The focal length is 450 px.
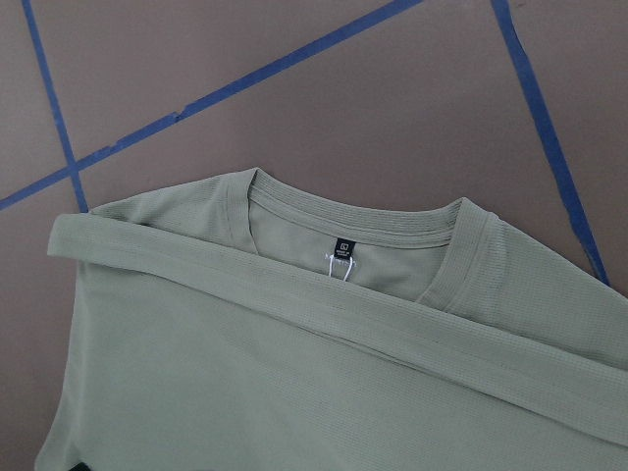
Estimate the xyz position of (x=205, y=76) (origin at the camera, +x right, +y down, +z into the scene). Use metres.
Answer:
(-0.093, -0.134, 0.385)

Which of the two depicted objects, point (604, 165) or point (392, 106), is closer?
point (604, 165)

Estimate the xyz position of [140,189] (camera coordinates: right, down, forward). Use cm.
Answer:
(-15.7, -4.0, 40.9)

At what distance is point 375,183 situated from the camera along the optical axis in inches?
13.36

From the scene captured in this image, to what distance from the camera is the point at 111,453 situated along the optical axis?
0.414 meters

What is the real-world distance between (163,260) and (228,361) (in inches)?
4.11

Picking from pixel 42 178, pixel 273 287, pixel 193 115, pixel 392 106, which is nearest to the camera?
pixel 392 106

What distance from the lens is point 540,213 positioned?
0.303 metres

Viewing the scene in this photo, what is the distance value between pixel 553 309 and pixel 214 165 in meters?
0.279

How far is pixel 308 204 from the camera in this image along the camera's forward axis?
13.95 inches

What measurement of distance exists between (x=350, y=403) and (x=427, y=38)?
0.274 meters

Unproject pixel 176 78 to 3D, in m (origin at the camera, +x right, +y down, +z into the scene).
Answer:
(-0.121, -0.135, 0.394)

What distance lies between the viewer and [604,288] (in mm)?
289

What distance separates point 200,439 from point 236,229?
0.181m

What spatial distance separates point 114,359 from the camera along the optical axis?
415 mm

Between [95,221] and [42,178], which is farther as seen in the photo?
[42,178]

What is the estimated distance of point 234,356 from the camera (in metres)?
0.375

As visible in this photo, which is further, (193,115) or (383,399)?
(193,115)

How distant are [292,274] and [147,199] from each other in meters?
0.152

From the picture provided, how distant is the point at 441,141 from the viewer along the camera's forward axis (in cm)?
32.3

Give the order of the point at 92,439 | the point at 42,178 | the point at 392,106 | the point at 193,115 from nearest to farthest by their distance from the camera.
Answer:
1. the point at 392,106
2. the point at 193,115
3. the point at 92,439
4. the point at 42,178

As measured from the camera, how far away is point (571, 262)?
29.8 cm

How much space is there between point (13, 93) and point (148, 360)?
0.305m
